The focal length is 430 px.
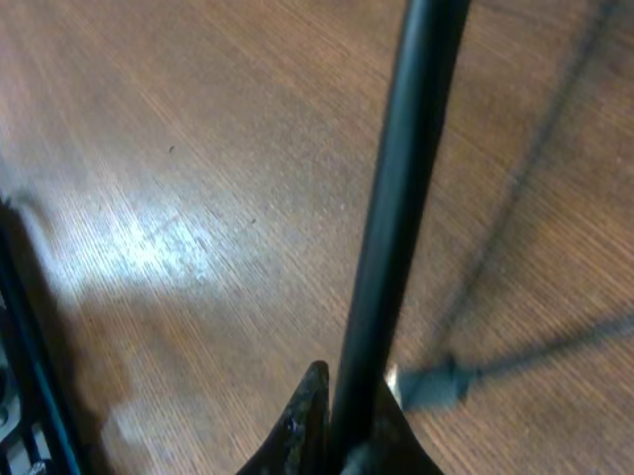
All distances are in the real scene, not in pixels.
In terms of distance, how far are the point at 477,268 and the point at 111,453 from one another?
0.213 m

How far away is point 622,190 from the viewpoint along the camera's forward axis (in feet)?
0.550

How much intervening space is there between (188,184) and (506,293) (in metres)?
0.195

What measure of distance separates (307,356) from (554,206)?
13.0cm

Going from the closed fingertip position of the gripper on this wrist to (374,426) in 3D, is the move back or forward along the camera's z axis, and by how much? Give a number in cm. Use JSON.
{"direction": "back", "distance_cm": 3.0}

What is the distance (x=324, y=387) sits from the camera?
0.081m

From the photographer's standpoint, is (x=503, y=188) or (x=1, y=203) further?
(x=1, y=203)

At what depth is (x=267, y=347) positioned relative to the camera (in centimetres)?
21.5

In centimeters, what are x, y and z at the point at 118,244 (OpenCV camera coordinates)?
(-12.7, 0.5, 28.2)

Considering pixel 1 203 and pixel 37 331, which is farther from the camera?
pixel 1 203

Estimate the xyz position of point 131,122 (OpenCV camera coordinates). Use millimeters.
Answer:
(-133, -83, 316)

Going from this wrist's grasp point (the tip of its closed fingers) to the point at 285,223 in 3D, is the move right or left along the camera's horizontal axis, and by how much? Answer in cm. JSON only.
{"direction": "left", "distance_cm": 2.2}

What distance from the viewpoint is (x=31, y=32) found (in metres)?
0.421

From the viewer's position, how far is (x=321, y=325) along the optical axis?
0.677 ft

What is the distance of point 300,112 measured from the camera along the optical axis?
0.252m

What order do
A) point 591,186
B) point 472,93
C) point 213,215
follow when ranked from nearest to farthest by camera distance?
point 591,186 → point 472,93 → point 213,215

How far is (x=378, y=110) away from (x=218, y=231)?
0.113m

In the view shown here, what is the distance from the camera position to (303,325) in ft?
0.691

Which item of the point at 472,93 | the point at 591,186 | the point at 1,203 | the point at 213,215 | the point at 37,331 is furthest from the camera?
the point at 1,203

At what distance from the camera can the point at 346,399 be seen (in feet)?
0.249

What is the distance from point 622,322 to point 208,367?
0.190 m

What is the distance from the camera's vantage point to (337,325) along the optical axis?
20.3 cm

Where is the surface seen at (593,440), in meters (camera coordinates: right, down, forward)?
(0.100, 0.074, 0.148)

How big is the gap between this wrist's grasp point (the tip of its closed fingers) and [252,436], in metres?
0.130

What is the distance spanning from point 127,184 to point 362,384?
10.56 inches

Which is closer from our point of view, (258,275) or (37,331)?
(258,275)

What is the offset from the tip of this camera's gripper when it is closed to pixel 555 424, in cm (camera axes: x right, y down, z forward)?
(8.4, 3.6, 6.0)
